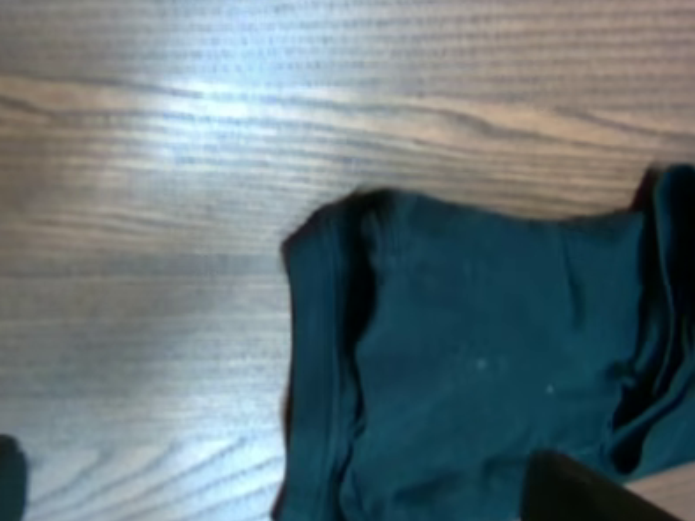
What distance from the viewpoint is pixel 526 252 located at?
0.921 feet

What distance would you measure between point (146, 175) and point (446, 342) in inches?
6.29

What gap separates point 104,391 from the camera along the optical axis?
9.58 inches

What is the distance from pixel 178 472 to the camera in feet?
0.873

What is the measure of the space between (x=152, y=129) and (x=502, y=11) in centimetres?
16.4

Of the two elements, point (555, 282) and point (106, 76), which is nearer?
point (106, 76)

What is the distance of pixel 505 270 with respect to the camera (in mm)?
282

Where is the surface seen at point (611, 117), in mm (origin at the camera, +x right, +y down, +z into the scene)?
(130, -71, 301)

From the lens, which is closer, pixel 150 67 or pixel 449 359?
pixel 150 67

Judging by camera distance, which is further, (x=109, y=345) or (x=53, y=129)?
(x=109, y=345)

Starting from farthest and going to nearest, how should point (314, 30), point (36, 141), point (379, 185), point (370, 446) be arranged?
point (370, 446)
point (379, 185)
point (314, 30)
point (36, 141)

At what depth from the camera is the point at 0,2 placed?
0.195 metres

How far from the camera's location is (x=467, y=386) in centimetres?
29.9

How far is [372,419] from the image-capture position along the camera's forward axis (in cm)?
28.2

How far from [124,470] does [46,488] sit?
0.115 ft

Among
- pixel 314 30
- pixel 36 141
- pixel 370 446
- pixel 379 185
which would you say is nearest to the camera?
pixel 36 141

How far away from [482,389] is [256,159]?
0.166 metres

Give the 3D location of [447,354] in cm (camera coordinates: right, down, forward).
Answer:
(4.8, 4.6, 28.7)

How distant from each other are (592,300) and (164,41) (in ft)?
0.769

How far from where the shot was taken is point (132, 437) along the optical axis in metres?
0.254

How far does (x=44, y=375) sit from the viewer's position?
233mm

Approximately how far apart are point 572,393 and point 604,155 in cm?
12.6

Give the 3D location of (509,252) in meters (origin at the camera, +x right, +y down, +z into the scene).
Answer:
(0.075, -0.004, 0.279)
